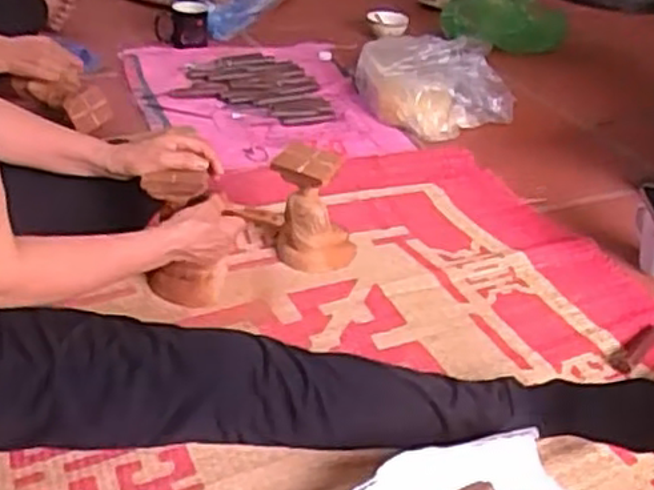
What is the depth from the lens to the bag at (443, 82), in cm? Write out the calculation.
Edges: (357, 92), (511, 93)
Real size across the line of sight ~ 31.9 cm
Size in the image = sqrt((511 - 357)**2 + (93 - 92)**2) = 154 px
Focal length ~ 840 px
Distance = focal length * real size / size in the image = 840 * 31.9 / 154 = 174.0 cm
